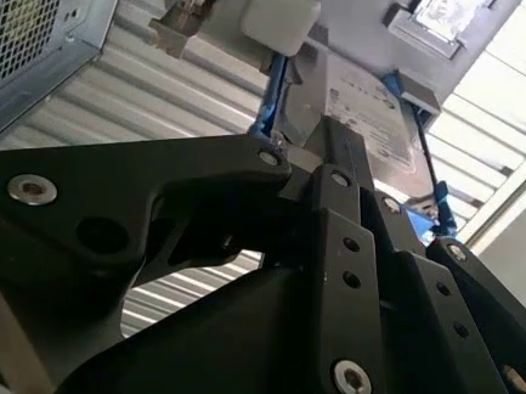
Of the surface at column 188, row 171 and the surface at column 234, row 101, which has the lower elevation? The surface at column 234, row 101
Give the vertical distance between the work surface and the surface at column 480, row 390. 30.6cm
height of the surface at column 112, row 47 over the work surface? 0.0cm
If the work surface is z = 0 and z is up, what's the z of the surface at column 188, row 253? 27.4cm
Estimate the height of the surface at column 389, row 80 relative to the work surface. 1.9cm
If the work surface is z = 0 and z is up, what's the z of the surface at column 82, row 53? 2.9cm
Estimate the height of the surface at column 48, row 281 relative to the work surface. 30.2cm
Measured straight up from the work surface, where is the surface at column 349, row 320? 29.9cm
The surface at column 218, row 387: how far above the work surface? 31.1cm
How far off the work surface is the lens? 34.8cm
